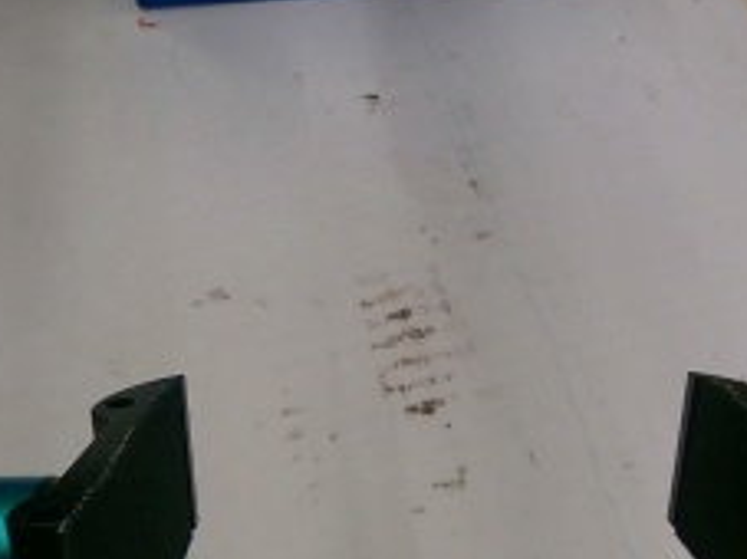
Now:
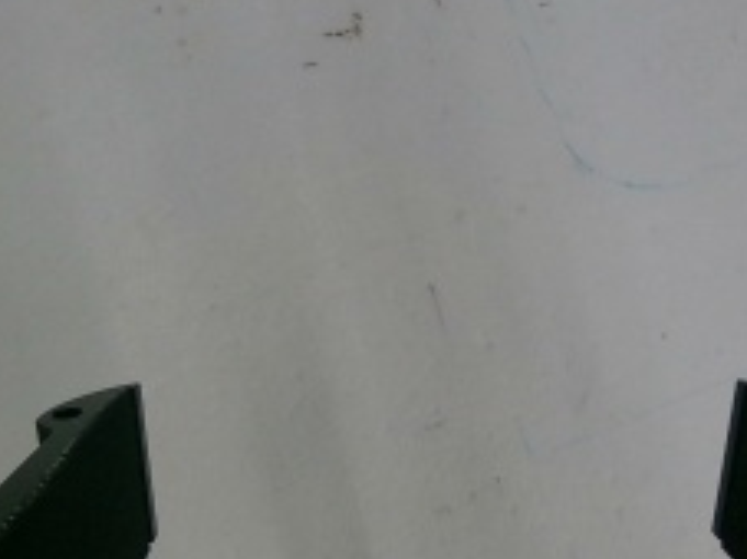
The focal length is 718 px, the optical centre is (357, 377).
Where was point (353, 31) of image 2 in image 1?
[458, 481]
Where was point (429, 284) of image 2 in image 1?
out of view
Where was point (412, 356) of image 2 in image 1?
out of view
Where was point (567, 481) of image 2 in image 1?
out of view
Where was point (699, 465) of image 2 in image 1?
out of view
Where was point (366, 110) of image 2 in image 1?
[465, 552]
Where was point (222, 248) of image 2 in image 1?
out of view
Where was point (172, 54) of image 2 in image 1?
[303, 494]
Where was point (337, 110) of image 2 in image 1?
[439, 551]
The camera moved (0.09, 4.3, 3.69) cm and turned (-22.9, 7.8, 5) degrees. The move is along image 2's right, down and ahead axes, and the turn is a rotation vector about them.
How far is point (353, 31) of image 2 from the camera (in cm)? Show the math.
Match in image 1: (458, 481)
Lens distortion: small
Corrected for the turn = (458, 481) rotated by (22.9, -7.8, -5) degrees = (356, 184)
Parallax in y = 184 − 31 = 153 px
Pixels from centre = 184 − 377 = -193 px
Depth = (focal length × move down − pixels from centre × move ahead) / parallax = (718 × 4.3 − (-193) × 3.69) / 153 = (3087.4 − (-712.17)) / 153 = 3799.57 / 153 = 24.8 cm
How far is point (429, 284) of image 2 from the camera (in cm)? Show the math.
Match in image 1: out of view, so can't triangulate
Depth by eye ≈ 23.8 cm
